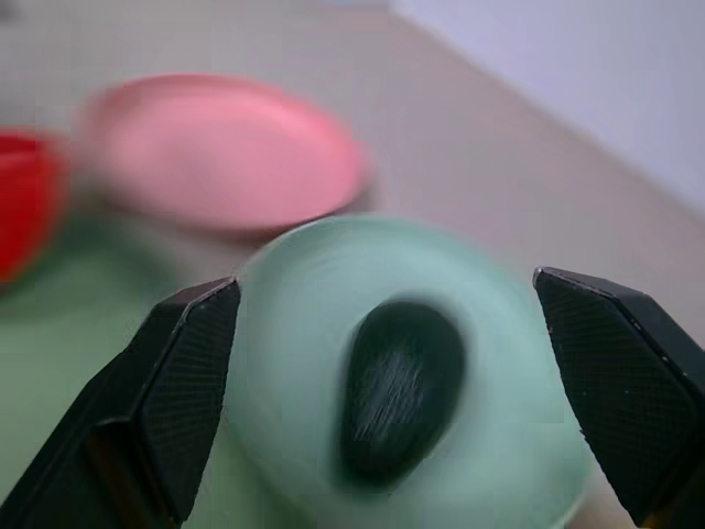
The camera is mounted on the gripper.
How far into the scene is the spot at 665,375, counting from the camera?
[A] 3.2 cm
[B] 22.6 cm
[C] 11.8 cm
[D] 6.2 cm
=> [D]
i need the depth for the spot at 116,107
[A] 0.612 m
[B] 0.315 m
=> [B]
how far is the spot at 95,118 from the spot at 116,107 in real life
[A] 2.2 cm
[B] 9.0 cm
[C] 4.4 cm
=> [A]
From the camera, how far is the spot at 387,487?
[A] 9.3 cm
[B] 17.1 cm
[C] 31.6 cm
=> [B]
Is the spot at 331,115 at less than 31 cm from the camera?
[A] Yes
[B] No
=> [B]
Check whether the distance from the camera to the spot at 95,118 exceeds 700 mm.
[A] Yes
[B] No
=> [B]
